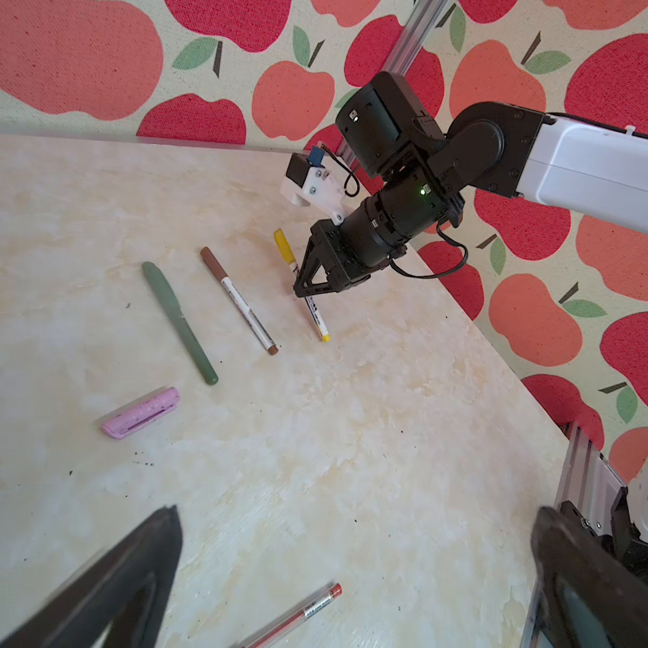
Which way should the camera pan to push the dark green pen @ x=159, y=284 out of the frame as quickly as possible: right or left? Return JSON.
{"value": "right"}
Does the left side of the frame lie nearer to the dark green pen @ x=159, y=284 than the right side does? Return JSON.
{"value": "yes"}
